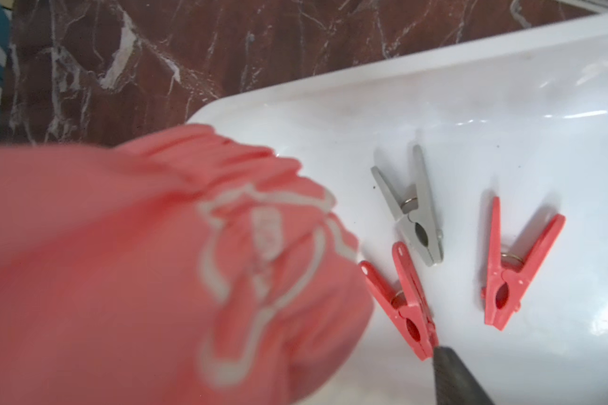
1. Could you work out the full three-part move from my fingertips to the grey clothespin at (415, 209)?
3.2 centimetres to the right, then 0.4 centimetres up, then 7.7 centimetres forward.
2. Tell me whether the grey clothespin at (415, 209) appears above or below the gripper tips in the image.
Above.
